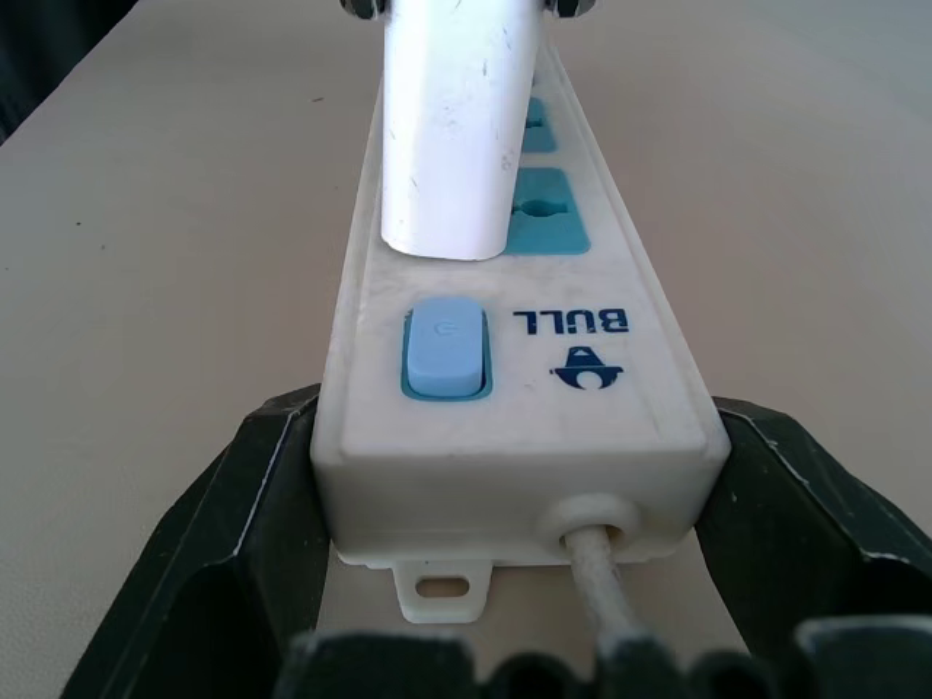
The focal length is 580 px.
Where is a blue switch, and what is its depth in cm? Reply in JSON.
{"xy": [444, 331], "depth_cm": 8.3}
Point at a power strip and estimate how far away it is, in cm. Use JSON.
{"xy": [587, 423], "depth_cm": 7.6}
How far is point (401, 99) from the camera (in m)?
0.08
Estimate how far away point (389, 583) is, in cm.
10.9
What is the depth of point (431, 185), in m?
0.09
